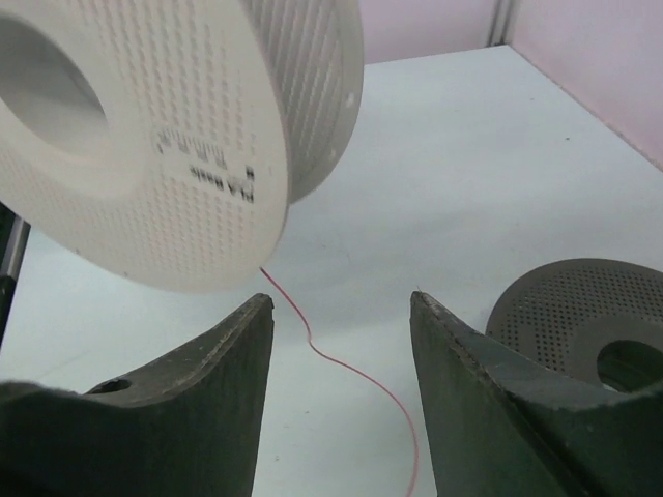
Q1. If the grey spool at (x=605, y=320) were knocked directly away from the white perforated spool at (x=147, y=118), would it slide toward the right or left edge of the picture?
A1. right

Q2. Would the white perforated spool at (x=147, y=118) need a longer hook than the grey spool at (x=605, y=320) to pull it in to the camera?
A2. no

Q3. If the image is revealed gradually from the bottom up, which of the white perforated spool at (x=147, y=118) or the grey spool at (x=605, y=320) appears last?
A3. the white perforated spool

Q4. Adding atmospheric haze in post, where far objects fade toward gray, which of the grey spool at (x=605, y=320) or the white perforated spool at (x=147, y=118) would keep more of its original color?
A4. the white perforated spool

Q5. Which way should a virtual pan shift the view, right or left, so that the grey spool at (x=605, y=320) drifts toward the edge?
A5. left

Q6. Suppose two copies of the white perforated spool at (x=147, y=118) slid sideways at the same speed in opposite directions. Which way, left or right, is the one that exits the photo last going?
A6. right

